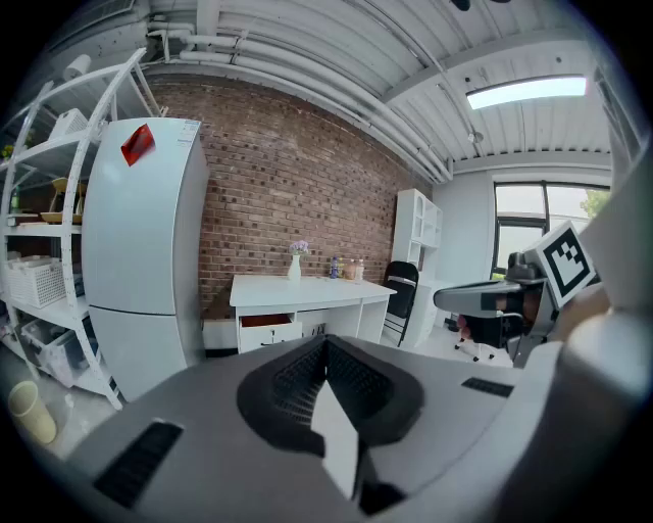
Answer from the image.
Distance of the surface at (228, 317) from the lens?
1134 millimeters

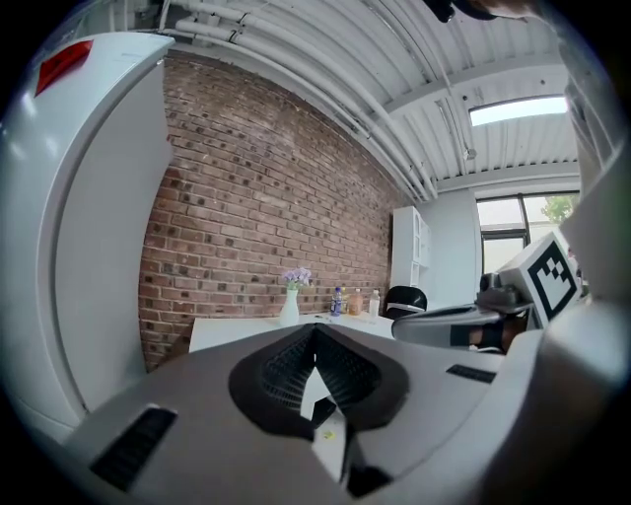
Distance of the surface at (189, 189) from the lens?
593 millimeters

